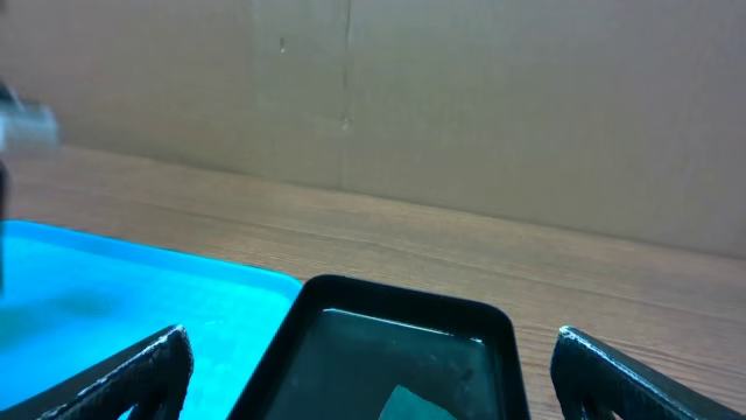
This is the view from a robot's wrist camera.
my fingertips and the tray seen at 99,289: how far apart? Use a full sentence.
From the end effector fingertips to the tray seen at 99,289 it is 39.1 cm.

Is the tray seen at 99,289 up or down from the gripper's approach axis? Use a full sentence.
To aim directly at the tray seen at 99,289, the end effector must shift, in its own frame, down.

